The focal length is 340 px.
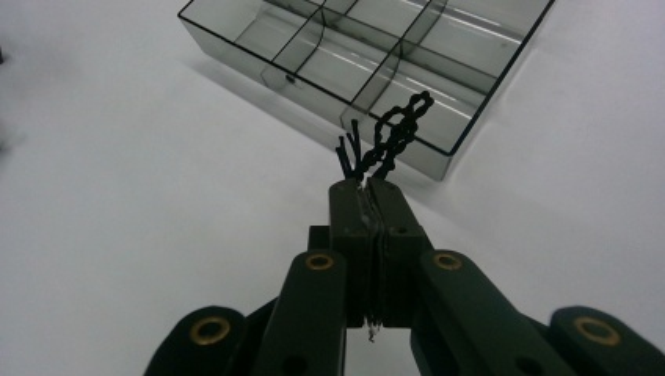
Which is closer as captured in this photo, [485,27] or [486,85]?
[486,85]

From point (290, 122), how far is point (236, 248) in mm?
84

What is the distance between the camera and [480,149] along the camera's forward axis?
18.9 centimetres

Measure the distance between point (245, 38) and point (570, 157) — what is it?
22.1cm

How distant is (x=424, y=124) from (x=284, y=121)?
0.283ft

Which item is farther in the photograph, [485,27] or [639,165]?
[485,27]

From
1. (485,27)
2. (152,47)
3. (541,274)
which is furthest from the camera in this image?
(152,47)

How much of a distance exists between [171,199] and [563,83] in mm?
243

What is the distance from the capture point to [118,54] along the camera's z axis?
26.6cm

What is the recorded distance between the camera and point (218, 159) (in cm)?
21.7

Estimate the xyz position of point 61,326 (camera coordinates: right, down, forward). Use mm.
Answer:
(-156, 80, 196)

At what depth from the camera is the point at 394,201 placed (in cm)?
9.3

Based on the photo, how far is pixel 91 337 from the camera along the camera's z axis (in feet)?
0.62

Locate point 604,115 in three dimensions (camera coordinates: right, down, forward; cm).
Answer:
(14.9, -4.0, 18.5)

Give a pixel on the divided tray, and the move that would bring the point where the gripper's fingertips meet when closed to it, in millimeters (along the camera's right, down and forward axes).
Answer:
(502,47), offset (96, -92, 95)

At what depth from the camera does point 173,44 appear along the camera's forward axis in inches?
10.19

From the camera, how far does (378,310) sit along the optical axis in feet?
0.26

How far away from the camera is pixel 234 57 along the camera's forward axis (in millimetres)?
206
